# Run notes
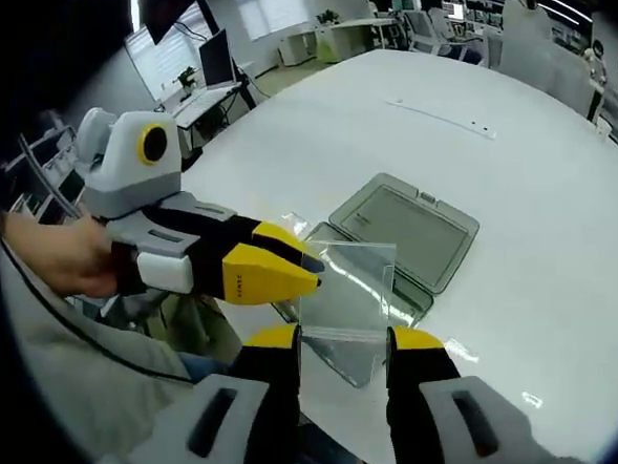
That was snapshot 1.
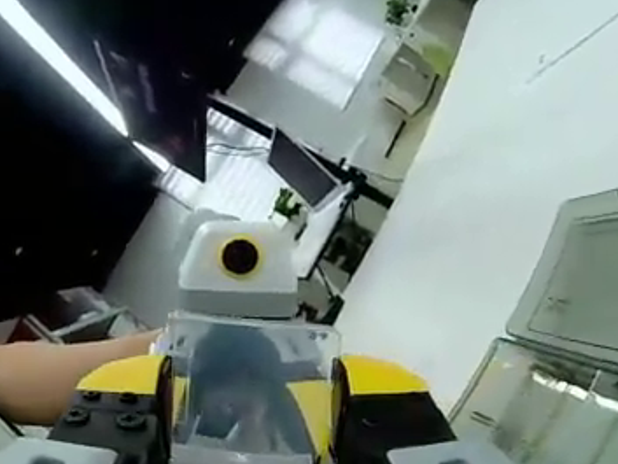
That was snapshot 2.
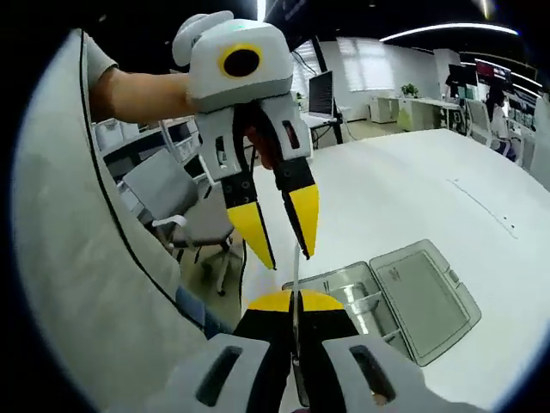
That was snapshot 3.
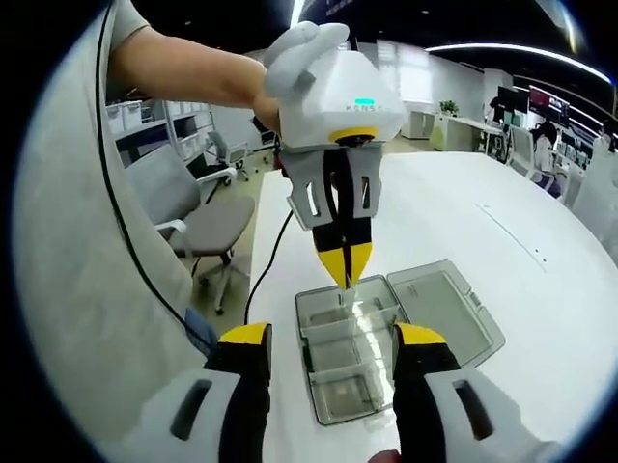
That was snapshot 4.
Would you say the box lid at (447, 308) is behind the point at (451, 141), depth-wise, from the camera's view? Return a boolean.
false
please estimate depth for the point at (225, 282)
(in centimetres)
~125.5 centimeters
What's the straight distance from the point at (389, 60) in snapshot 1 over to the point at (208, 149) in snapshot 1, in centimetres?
~81.4 centimeters
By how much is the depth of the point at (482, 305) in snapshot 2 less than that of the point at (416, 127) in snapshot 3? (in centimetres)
241.1 centimeters
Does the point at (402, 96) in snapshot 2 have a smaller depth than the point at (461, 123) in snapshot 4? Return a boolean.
false
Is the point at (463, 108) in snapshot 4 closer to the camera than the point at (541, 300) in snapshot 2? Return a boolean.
false
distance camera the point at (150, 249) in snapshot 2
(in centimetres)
~407.2 centimeters
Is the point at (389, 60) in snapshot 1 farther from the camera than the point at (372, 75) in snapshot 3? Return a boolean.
false
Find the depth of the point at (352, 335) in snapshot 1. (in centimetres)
~11.1 centimeters
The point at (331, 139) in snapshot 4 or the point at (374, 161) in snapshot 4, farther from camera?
the point at (374, 161) in snapshot 4
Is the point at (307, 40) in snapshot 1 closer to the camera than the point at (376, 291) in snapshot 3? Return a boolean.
false
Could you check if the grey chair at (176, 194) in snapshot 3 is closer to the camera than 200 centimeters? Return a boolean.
true
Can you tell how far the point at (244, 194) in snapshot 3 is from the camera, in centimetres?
~11.7 centimeters
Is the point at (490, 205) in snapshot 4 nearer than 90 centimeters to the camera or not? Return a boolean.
true
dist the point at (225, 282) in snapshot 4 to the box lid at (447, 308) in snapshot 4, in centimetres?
~134.8 centimeters
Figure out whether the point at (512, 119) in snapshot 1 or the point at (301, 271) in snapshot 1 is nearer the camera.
the point at (301, 271) in snapshot 1
